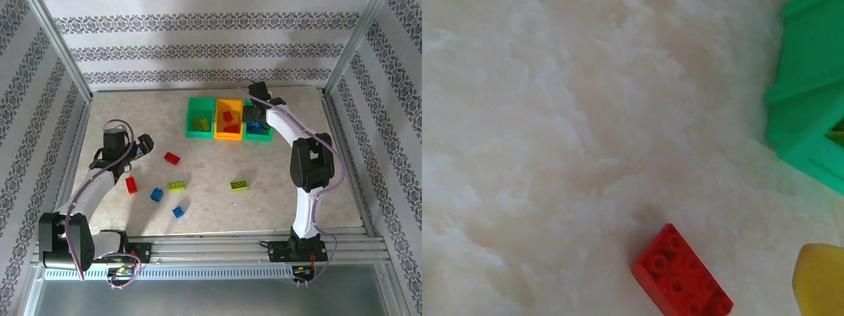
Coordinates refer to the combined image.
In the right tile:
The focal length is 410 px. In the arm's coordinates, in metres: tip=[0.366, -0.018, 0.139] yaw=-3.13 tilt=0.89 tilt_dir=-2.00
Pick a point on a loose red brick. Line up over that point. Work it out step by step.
Loose red brick: at (682, 283)
Going straight down, the gripper lands at: (474, 253)
Error right in the image ≈ 0.108 m
Error up in the image ≈ -0.014 m
Image right, in the arm's axes = (cos(yaw), sin(yaw)) = (cos(-3.13), sin(-3.13)) = (-1.000, -0.012)
Image up, in the arm's axes = (-sin(yaw), cos(yaw)) = (0.012, -1.000)
Move = error right × image right + error up × image up = 0.108 × (-1.000, -0.012) + (-0.014) × (0.012, -1.000) = (-0.108, 0.013) m
New position = tip + move = (0.366, -0.018) + (-0.108, 0.013) = (0.258, -0.005) m
Length of the move = √((-0.108)² + 0.013²) = 0.109 m
Already lined up (within 0.02 m)? 0.109 ≥ 0.02, so no
